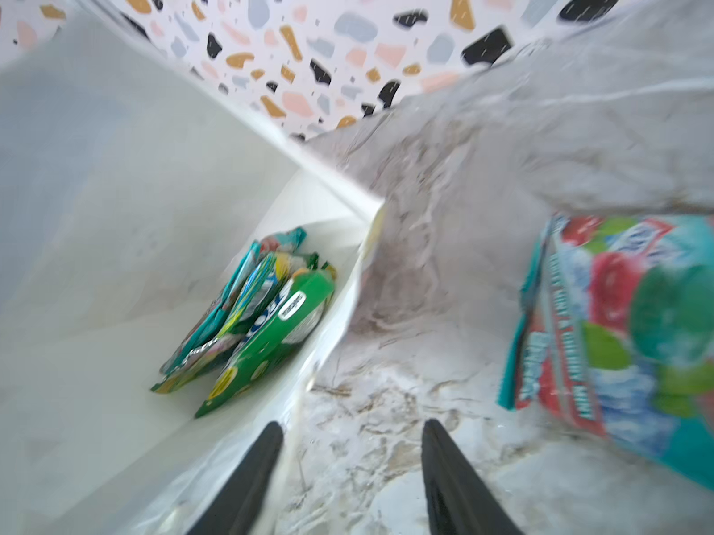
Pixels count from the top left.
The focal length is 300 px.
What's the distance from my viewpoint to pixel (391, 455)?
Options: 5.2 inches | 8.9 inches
8.9 inches
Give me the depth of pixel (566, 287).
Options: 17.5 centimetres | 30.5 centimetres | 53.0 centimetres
17.5 centimetres
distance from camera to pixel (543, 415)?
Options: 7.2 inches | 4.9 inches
7.2 inches
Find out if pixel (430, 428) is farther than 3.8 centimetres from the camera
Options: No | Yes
Yes
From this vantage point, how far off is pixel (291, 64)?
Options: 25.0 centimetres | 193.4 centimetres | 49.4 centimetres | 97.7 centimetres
49.4 centimetres
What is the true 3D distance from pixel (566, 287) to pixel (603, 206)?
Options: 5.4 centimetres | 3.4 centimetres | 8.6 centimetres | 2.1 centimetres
8.6 centimetres
